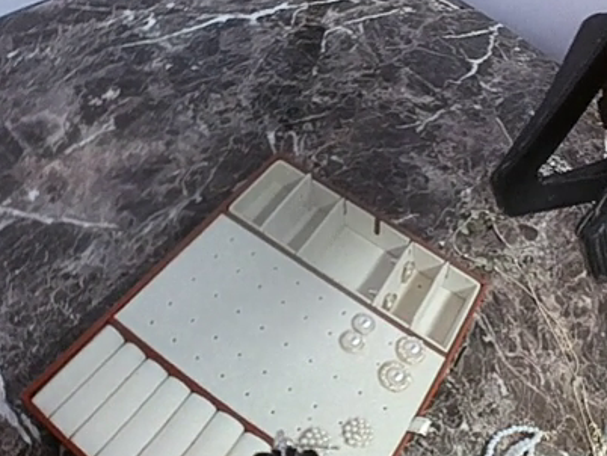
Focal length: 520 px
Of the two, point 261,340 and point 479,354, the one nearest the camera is point 261,340.
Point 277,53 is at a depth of 436 millimeters.
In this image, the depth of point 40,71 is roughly 368 millimeters.
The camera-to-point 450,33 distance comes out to 525 millimeters.
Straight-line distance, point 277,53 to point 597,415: 378 millimeters.
